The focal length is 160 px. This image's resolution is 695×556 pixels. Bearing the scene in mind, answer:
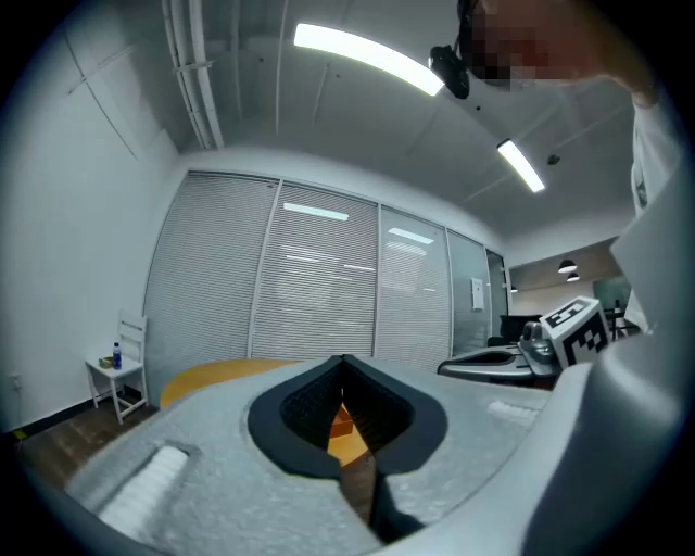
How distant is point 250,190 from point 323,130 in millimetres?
1367

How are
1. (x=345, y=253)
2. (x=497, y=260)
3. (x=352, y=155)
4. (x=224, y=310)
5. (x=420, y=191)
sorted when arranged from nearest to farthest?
(x=224, y=310) → (x=345, y=253) → (x=352, y=155) → (x=420, y=191) → (x=497, y=260)

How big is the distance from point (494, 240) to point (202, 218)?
4.68m

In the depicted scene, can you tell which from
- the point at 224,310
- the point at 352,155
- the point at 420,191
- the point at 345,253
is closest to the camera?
the point at 224,310

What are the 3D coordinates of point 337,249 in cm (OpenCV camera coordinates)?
(-9.5, -25.9, 156.6)

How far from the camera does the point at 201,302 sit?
3.624 feet

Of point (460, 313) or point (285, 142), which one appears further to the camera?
point (460, 313)

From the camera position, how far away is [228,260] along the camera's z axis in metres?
1.24

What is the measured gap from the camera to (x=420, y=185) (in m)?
2.17

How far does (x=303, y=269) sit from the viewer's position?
1431mm

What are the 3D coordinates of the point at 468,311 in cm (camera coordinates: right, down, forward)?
(175.3, 50.9, 202.5)

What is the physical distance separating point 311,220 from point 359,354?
136.4cm

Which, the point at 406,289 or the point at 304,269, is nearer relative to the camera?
the point at 304,269

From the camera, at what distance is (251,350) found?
3.820 feet

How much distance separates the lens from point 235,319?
118.2 cm

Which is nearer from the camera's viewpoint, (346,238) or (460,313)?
(346,238)

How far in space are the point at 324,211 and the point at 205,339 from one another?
1608mm

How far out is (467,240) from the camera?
7.602ft

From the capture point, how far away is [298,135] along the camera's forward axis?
1676mm

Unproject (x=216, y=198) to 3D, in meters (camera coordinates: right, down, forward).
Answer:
(-1.284, -0.768, 1.277)

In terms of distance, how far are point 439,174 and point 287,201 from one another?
2.62m

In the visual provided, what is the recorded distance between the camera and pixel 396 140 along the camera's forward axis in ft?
6.60

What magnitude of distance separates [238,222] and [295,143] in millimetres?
1227
